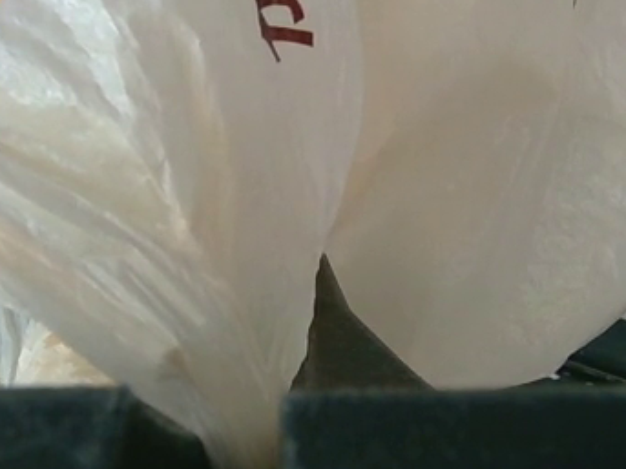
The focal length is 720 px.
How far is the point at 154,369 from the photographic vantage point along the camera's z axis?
0.074m

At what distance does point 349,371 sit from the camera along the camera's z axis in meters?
0.087

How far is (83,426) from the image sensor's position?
34mm

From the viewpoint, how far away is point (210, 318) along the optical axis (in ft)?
0.252

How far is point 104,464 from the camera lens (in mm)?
35

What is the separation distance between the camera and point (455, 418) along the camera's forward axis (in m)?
0.034

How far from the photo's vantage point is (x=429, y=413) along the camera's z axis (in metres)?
0.034

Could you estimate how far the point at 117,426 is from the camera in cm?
3.6

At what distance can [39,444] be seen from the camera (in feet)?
0.111
